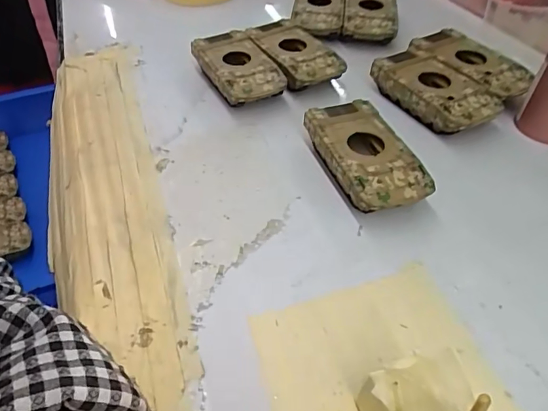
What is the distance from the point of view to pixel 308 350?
231mm

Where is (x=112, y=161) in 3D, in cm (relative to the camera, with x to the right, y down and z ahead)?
(-11.4, -3.1, 31.1)

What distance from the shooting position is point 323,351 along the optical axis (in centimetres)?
23.1

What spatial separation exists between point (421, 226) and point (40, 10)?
68.7 cm

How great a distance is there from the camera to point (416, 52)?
0.39m

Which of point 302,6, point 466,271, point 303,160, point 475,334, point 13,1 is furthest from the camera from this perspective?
point 13,1

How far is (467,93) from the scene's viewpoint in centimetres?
35.5

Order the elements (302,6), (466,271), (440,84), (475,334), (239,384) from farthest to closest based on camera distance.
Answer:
(302,6) > (440,84) > (466,271) > (475,334) > (239,384)

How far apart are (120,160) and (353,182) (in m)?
0.16

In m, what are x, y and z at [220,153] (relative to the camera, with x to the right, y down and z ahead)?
(-0.040, -0.039, 0.337)

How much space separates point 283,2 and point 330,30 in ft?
0.58

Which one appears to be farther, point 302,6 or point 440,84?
point 302,6

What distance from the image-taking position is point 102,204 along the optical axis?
28.1 centimetres

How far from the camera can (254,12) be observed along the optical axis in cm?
55.2

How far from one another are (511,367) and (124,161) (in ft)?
0.84

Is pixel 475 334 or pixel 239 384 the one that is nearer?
pixel 239 384

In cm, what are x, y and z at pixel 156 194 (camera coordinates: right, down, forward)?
(-7.9, -0.8, 29.9)

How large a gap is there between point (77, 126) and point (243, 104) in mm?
134

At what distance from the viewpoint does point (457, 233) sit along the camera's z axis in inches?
11.51

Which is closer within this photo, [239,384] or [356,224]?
[239,384]

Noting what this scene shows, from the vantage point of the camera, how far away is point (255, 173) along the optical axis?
1.045 feet

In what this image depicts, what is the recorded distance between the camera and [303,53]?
390 mm

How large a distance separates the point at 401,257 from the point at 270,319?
3.46 inches
